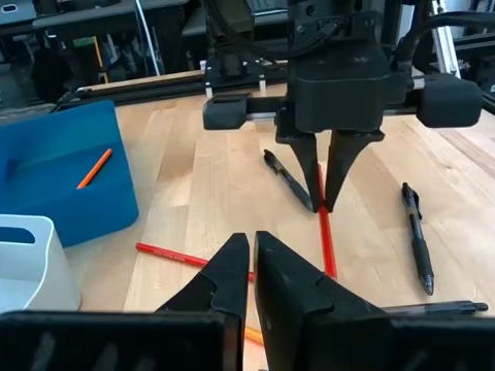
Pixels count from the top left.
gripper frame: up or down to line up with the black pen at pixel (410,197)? In the gripper's frame, pointing straight at the black pen at pixel (410,197) requires the gripper to move down.
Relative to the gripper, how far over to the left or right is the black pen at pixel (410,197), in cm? That's 18 centimeters to the right.
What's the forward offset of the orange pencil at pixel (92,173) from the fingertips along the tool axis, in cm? 34 centimeters along the approach axis.
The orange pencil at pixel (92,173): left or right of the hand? Left, no doubt.
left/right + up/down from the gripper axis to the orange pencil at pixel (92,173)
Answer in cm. You'd move 19 centimeters to the left and 8 centimeters down.
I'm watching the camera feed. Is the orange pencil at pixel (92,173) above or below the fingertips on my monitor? In the image, the orange pencil at pixel (92,173) is above the fingertips.
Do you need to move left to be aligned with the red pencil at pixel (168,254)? Yes.
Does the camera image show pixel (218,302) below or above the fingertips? In the camera image, pixel (218,302) is below the fingertips.
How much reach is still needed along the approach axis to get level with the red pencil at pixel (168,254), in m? Something like 0.18 meters.
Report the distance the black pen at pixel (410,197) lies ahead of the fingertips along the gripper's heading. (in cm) About 21 centimeters, forward only.
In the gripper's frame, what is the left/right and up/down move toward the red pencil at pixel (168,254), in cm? Aligning the claw with the red pencil at pixel (168,254) in the tool frame takes 6 centimeters to the left and 11 centimeters down.
